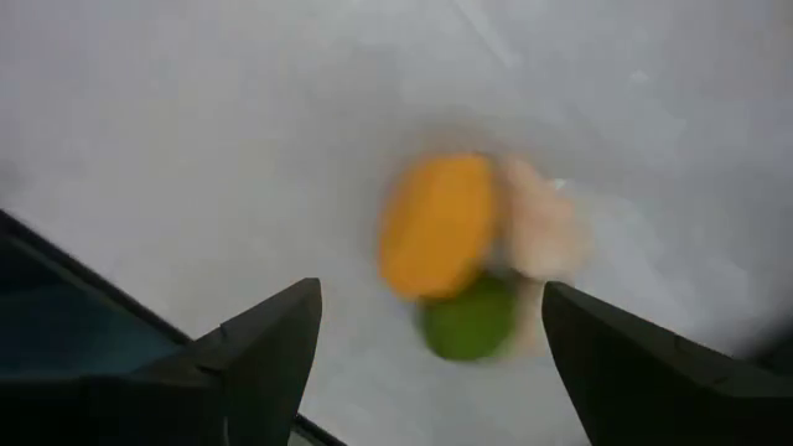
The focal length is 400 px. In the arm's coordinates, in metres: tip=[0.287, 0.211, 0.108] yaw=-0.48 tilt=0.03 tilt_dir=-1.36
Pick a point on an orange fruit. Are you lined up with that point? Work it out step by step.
Orange fruit: pixel (436, 226)
Going straight down, the gripper lands at: (421, 212)
Gap right in the image ~ 0.006 m
Gap up in the image ~ -0.006 m
Image right, in the arm's axes = (cos(yaw), sin(yaw)) = (cos(-0.48), sin(-0.48)) = (0.887, -0.462)
Image up, in the arm's axes = (-sin(yaw), cos(yaw)) = (0.462, 0.887)
Move = gap right * image right + gap up * image up = 0.006 * (0.887, -0.462) + (-0.006) * (0.462, 0.887) = (0.003, -0.008) m
New position = tip + move = (0.287, 0.211) + (0.003, -0.008) = (0.290, 0.203) m
Length of the move = sqrt(0.003**2 + (-0.008)**2) = 0.009 m
Lined up (within 0.02 m)? 0.009 < 0.02, so yes
